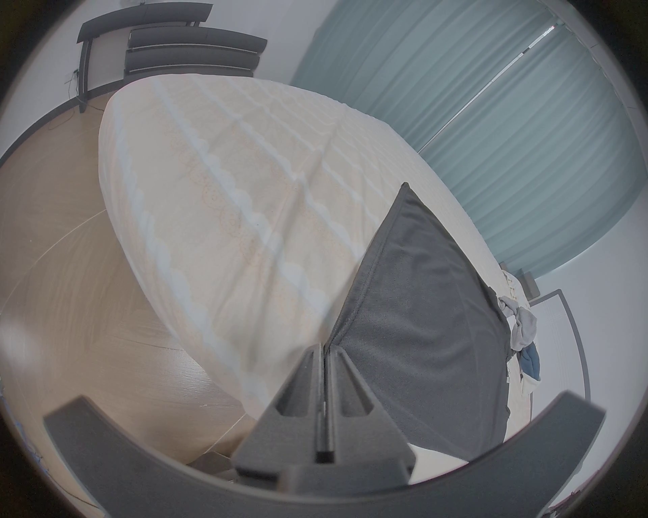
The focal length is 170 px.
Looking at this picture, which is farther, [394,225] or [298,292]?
[394,225]

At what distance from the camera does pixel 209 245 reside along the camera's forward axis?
0.11m

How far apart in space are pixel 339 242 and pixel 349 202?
0.237 feet

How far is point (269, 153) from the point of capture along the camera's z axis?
17.8 centimetres

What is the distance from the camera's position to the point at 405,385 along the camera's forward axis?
0.382ft

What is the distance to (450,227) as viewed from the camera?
453 millimetres

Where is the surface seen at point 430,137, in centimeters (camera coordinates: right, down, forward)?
(88.0, -99.1, 111.5)

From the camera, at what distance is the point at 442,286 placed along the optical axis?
0.23 m

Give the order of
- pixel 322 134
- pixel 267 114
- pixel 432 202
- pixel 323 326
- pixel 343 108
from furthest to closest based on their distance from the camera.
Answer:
pixel 343 108 > pixel 432 202 > pixel 322 134 > pixel 267 114 > pixel 323 326

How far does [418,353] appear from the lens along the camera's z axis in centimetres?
14.0

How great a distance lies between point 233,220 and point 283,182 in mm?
72

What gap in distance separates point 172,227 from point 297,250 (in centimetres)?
9.6

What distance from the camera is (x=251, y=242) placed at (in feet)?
0.40

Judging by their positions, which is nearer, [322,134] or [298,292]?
[298,292]

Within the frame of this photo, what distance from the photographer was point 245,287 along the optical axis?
10.8 centimetres

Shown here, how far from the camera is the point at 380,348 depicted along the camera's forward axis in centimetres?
12.3

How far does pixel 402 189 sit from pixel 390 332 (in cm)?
30.7

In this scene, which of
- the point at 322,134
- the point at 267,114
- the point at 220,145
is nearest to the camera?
the point at 220,145

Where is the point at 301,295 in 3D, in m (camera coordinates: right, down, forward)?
(-0.016, 0.027, 0.125)

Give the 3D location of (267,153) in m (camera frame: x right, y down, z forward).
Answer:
(-0.064, -0.120, 0.177)

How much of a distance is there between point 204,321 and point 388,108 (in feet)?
5.97

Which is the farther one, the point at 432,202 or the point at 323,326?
the point at 432,202

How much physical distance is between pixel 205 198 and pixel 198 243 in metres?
0.04
